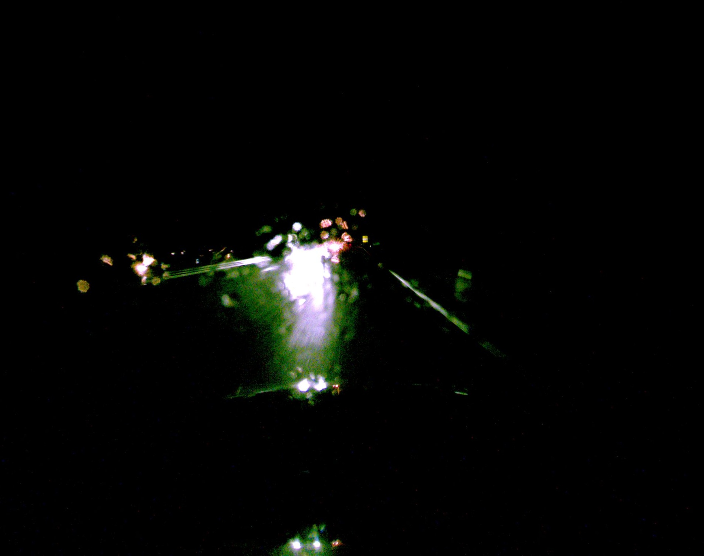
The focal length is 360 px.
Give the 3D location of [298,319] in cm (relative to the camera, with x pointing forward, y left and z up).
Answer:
(744, 110, -83)

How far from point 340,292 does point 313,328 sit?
4589mm

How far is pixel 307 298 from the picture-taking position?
1037 centimetres

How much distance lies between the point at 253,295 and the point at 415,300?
4.90 m

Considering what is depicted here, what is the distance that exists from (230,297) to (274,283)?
392 centimetres

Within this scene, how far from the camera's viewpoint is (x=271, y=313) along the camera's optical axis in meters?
7.95

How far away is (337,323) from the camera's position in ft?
23.0

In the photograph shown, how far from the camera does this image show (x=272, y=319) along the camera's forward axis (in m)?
7.42

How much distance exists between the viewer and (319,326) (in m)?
6.78

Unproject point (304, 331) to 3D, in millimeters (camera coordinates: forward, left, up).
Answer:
(6649, 870, -957)

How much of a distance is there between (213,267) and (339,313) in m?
9.87

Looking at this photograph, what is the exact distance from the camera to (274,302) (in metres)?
9.42

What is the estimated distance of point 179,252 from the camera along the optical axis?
39.1 ft

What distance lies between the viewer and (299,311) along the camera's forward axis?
8477 mm

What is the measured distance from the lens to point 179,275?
39.8 ft

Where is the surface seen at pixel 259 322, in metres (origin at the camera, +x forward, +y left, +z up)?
(7.15, 1.81, -0.86)

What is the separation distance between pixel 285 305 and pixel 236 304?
4.10 ft

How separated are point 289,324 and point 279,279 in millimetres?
9308
